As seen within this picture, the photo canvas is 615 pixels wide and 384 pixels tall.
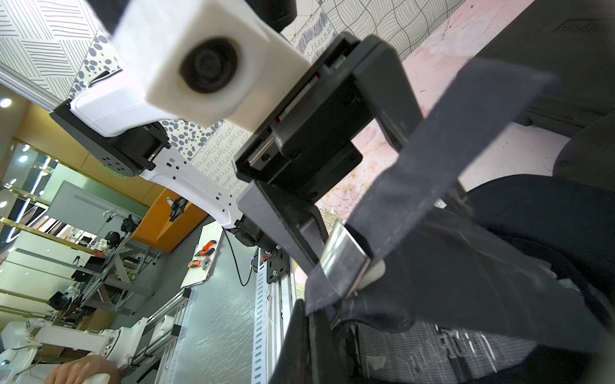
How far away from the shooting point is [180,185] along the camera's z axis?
0.41 m

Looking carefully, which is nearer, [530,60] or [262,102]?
[262,102]

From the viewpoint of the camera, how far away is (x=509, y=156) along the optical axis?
12.06 inches

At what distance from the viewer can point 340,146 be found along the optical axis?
5.74 inches

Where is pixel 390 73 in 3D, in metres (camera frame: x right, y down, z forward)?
(0.039, -0.048, 0.096)

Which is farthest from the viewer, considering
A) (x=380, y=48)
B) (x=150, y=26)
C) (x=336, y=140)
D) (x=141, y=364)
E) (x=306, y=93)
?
(x=141, y=364)

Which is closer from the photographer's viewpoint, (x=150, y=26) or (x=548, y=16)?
(x=150, y=26)

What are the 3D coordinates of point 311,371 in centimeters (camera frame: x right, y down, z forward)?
(0.2, 5.0, 6.2)

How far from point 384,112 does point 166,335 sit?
931 millimetres

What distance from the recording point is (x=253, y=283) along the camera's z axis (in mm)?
572

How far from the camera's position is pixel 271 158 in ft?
0.46

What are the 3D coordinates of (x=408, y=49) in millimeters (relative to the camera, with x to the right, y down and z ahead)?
(312, -387, 644)

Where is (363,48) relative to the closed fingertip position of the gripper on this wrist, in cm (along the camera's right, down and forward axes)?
(2.8, -11.5, 1.1)

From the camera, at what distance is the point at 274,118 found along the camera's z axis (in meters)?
0.13

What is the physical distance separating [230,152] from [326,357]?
2.495 ft

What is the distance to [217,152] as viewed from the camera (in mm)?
752

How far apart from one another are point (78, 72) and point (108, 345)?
0.92m

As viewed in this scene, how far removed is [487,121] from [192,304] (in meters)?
0.93

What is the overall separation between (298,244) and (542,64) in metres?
0.39

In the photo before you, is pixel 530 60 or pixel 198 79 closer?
pixel 198 79

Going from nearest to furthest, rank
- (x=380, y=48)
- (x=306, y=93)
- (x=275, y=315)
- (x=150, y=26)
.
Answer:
1. (x=150, y=26)
2. (x=380, y=48)
3. (x=306, y=93)
4. (x=275, y=315)

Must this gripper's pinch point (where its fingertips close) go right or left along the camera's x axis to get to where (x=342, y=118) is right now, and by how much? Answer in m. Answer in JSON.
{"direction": "right", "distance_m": 0.021}

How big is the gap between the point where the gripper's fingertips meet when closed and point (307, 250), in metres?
0.03

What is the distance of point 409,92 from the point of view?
0.308 ft

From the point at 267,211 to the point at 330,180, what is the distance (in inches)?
2.34

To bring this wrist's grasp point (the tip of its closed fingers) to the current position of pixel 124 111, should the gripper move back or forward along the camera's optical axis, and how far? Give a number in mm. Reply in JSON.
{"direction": "forward", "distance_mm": 179}

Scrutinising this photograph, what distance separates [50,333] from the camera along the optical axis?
2.444 feet
